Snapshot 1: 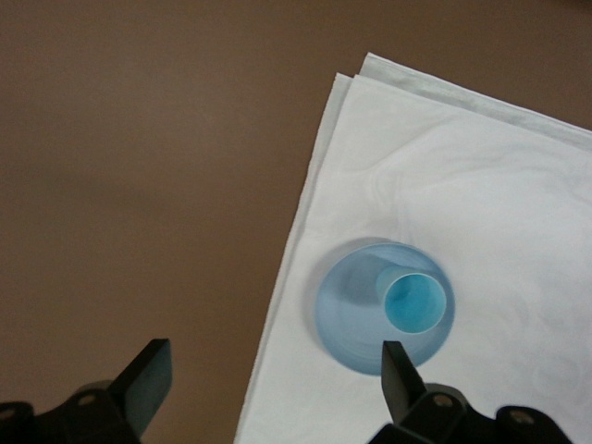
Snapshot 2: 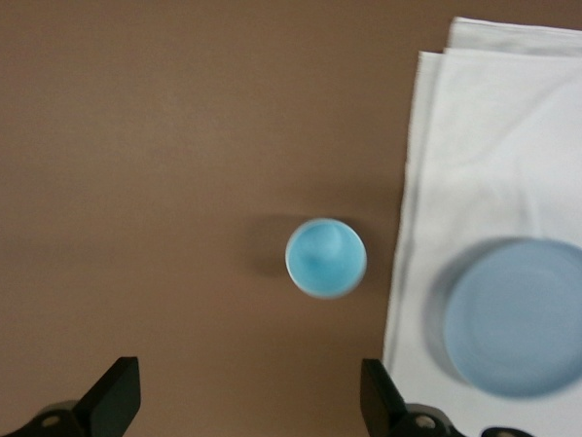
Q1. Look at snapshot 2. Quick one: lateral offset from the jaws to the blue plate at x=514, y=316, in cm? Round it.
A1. 30 cm to the right

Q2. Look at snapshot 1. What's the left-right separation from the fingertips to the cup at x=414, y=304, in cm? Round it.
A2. 17 cm to the right

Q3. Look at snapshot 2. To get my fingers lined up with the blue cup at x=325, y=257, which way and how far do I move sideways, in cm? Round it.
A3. 7 cm to the right

